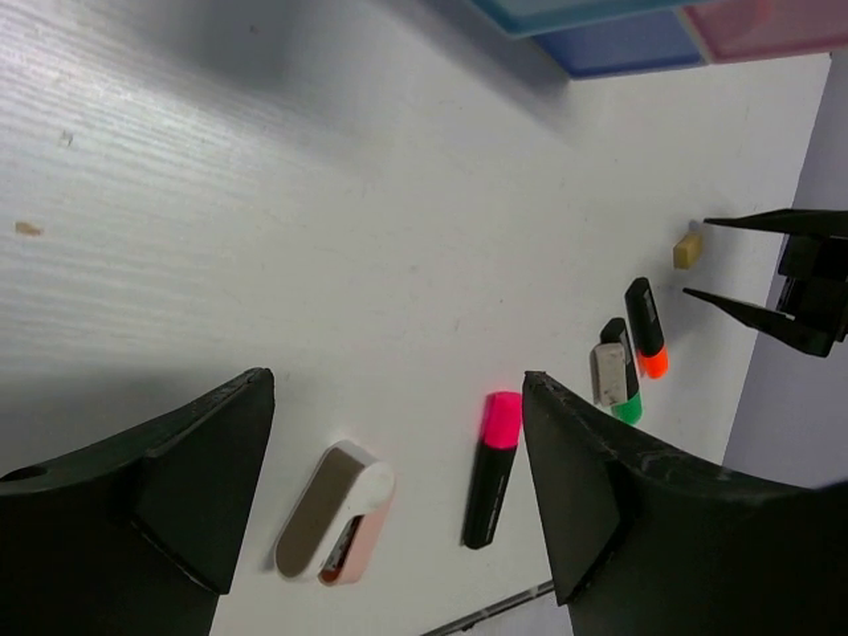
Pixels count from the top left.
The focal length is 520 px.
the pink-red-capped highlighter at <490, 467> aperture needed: 0.9 inches
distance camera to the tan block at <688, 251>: 18.6 inches
